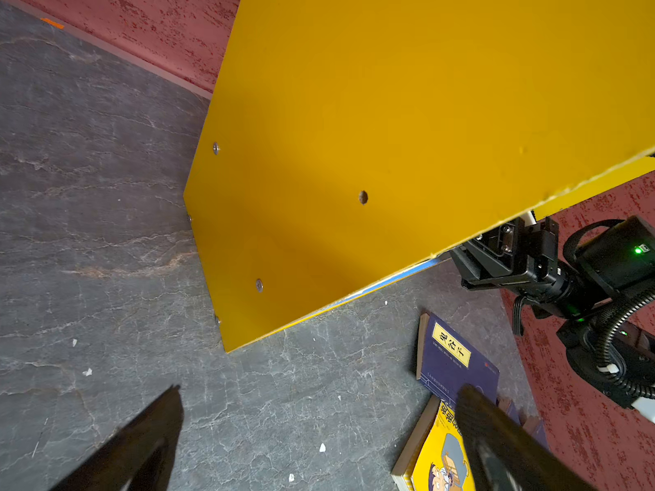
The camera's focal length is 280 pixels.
The estimated depth of the point at (550, 327) from the camera is 73.4 cm.
In the comparison between the point at (426, 355) and the point at (68, 248), the closer to the camera is the point at (68, 248).
In this image, the depth of the point at (434, 408) is roughly 45.3 cm.
Between the point at (440, 339) and the point at (455, 471), the one closer to the camera is the point at (455, 471).
The point at (240, 274) sits 25.7 cm from the camera.
